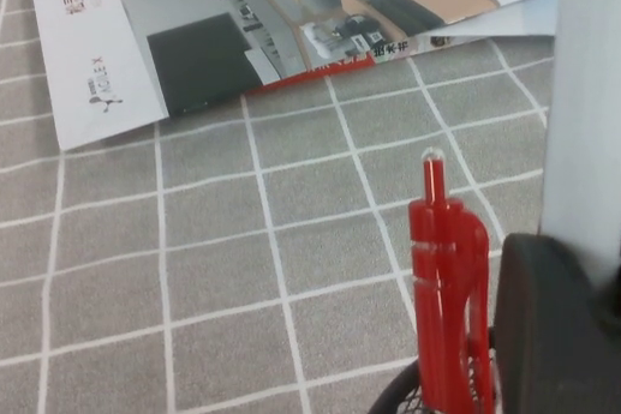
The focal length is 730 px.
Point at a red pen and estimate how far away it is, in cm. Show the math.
Location: (449, 295)
Opposite edges: (413, 286), (488, 282)
Size in pixels = sqrt((488 - 413)^2 + (286 - 282)^2) = 75 px
Physical size ≈ 1.5 cm
Depth = focal length * physical size / size in pixels = 730 * 1.5 / 75 = 14.6 cm
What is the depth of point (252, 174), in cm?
35.3
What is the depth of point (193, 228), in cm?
33.1
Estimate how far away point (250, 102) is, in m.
0.395
